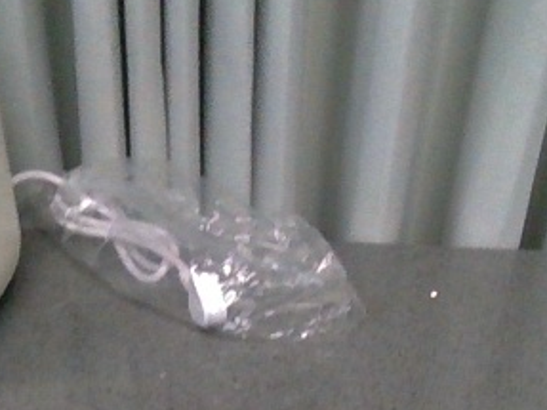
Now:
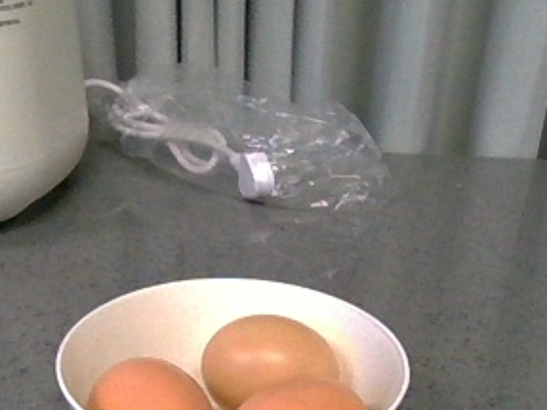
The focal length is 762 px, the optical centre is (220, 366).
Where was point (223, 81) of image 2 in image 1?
[176, 178]
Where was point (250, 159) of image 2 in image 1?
[200, 282]
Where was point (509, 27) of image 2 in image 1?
[490, 111]
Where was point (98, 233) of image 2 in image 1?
[25, 384]
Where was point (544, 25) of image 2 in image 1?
[527, 112]
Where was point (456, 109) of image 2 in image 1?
[432, 193]
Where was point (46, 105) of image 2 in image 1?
out of view
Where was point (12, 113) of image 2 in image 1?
out of view
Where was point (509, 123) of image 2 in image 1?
[489, 210]
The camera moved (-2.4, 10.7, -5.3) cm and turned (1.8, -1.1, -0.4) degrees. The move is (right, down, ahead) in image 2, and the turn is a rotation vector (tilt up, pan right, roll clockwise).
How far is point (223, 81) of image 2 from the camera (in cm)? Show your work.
Match in image 1: (176, 178)
Lens distortion: small
Without the rotation = (176, 178) rotated by (-1.8, 1.1, 0.4) degrees = (192, 203)
Shift in y = 203 - 81 = 122 px
Pixels from centre = 203 - 366 = -163 px
Depth = (focal length * move down - pixels from centre * move ahead) / shift = (762 * 10.7 - (-163) * (-5.3)) / 122 = (8153.4 - 863.9) / 122 = 7289.5 / 122 = 59.8 cm
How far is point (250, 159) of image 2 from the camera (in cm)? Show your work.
Match in image 1: (200, 282)
Lens distortion: small
Without the rotation = (200, 282) rotated by (-1.8, 1.1, 0.4) degrees = (215, 306)
Shift in y = 306 - 159 = 147 px
Pixels from centre = 306 - 366 = -60 px
Depth = (focal length * move down - pixels from centre * move ahead) / shift = (762 * 10.7 - (-60) * (-5.3)) / 147 = (8153.4 - 318) / 147 = 7835.4 / 147 = 53.3 cm
